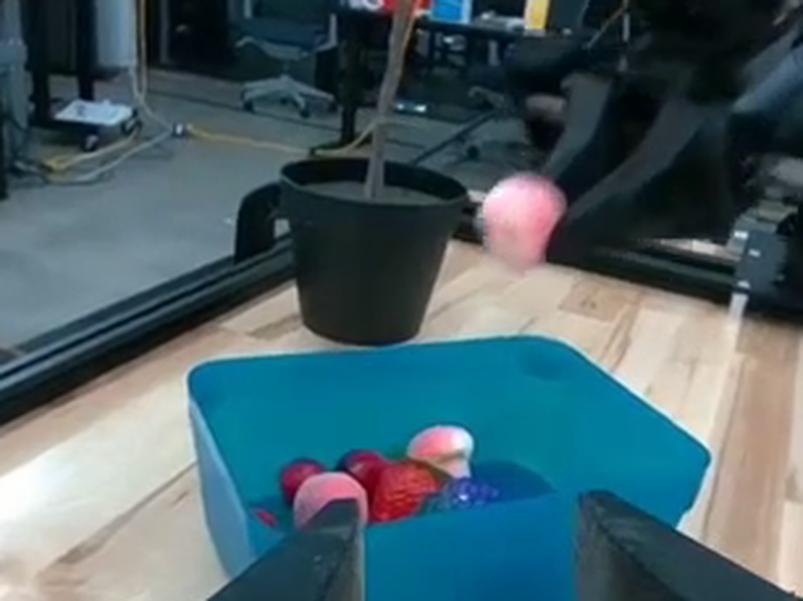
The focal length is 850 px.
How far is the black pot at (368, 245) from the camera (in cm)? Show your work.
Physical size ≈ 9.4 cm
Edges: (295, 245), (441, 261)
Apparent size = √((441 − 295)² + (261 − 245)²) = 147 px
Distance = focal length × physical size ÷ apparent size = 850 × 9.4 ÷ 147 = 54.4 cm
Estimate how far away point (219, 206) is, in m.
3.801
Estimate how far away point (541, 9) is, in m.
4.296
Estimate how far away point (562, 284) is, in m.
0.720
